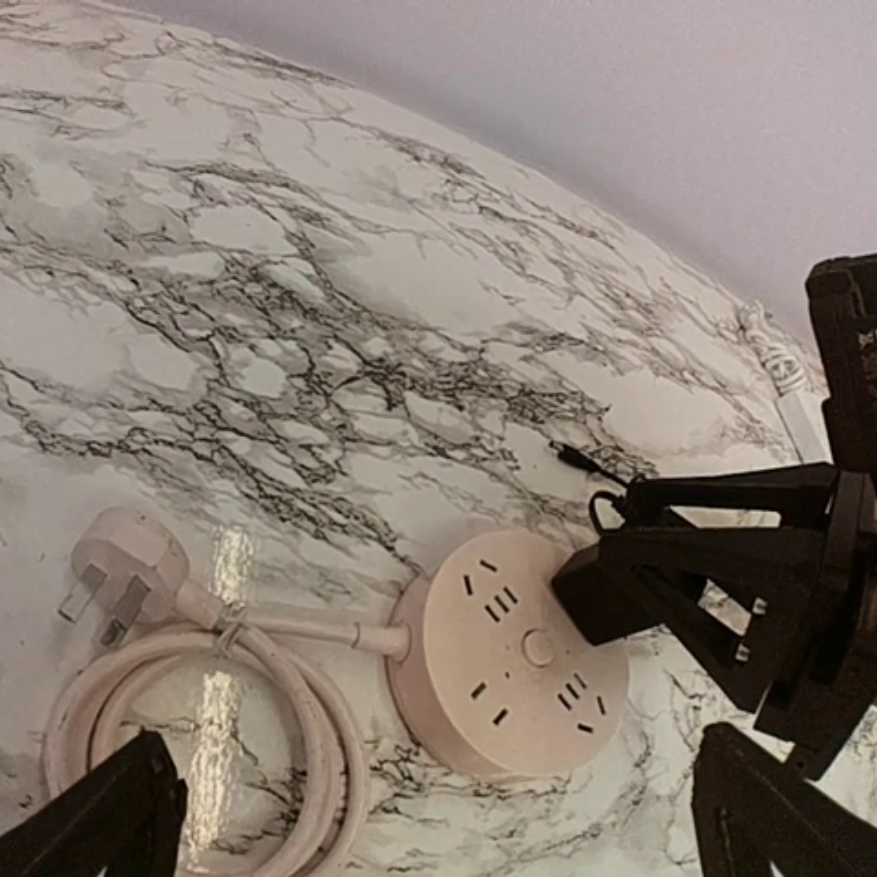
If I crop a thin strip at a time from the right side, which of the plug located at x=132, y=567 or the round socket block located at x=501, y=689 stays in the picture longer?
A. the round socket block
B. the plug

B. the plug

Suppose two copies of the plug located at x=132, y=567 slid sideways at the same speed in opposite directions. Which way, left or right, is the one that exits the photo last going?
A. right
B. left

A. right

